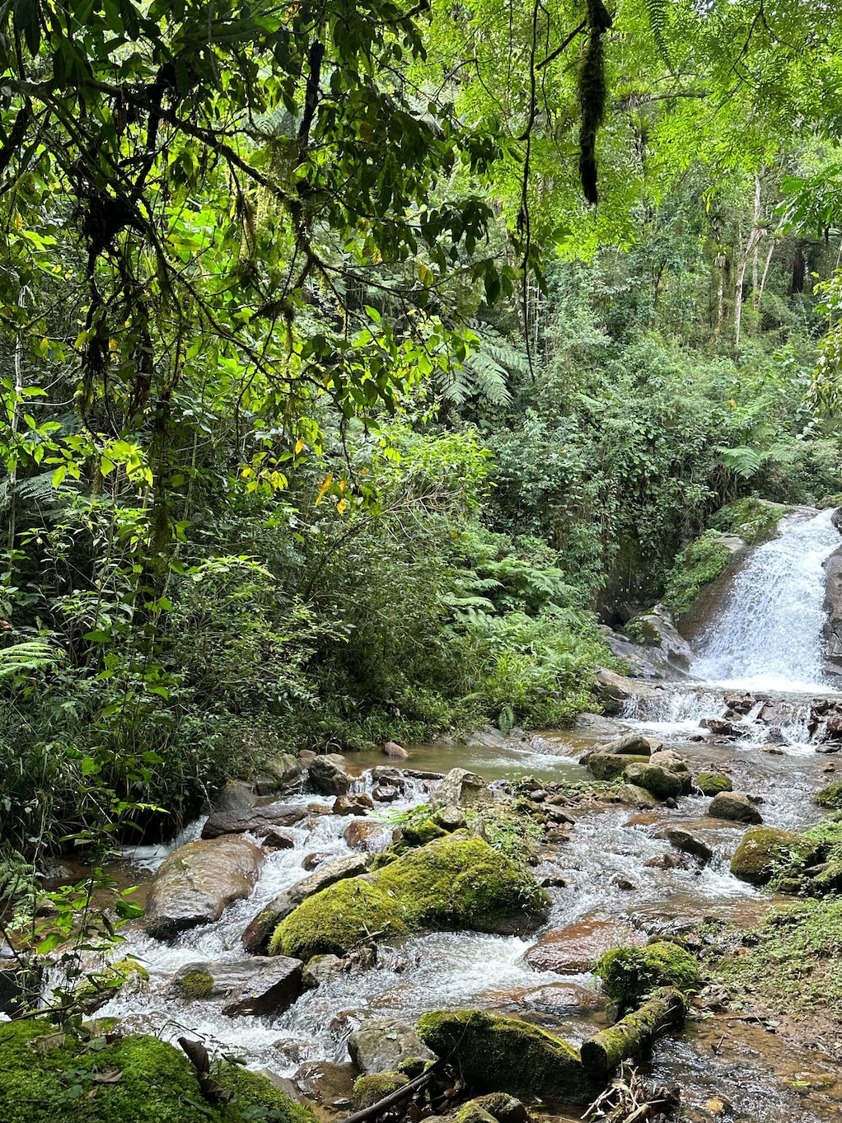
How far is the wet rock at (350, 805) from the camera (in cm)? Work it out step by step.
Endpoints: (333, 804), (373, 804)
True size ≈ 38.0 cm
Size in pixels = 373 - 333 = 40 px
Focal length ≈ 850 px
Depth = focal length × true size / size in pixels = 850 × 38.0 / 40 = 807.5 cm
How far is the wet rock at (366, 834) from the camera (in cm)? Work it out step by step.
Endpoints: (342, 834), (390, 834)
True size ≈ 40.5 cm
Size in pixels = 390 - 342 = 48 px
Depth = focal length × true size / size in pixels = 850 × 40.5 / 48 = 717.2 cm
